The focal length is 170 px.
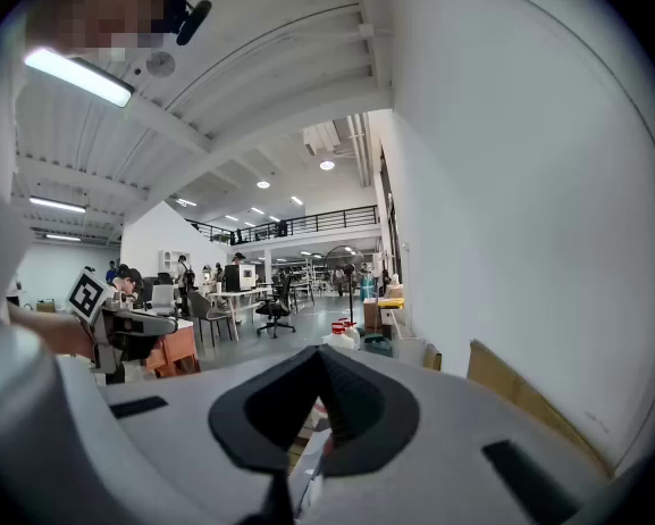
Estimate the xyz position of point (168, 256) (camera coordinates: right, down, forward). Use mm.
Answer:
(-5041, -193, 4162)

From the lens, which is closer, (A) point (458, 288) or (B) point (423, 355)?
(A) point (458, 288)

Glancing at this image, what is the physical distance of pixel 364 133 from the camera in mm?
4173

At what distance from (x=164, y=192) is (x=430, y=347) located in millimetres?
3711

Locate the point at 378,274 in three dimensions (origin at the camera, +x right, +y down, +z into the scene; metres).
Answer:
(1.734, 0.402, 5.692)

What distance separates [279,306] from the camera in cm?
282.2

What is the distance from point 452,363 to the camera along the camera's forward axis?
2.271 ft

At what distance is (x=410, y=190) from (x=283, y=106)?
141.0 centimetres

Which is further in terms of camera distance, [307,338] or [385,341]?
[307,338]

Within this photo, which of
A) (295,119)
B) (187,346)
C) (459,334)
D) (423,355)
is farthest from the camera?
(187,346)

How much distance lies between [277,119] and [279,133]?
14.7 centimetres

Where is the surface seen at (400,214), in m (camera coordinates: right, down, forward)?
(0.929, -0.611, 2.059)

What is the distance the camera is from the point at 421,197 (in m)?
1.108

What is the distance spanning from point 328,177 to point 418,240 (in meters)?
6.231

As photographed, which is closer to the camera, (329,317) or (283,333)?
(283,333)

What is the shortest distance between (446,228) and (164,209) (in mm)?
6718

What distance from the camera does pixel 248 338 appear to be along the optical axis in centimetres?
257.6

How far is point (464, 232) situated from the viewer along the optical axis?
1.963 ft

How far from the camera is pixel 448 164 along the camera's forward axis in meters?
0.614

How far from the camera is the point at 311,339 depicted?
2558mm

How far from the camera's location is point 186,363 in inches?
63.43

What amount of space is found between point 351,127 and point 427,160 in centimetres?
434.9

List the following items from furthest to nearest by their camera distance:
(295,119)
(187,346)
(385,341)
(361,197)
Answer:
(361,197)
(385,341)
(187,346)
(295,119)
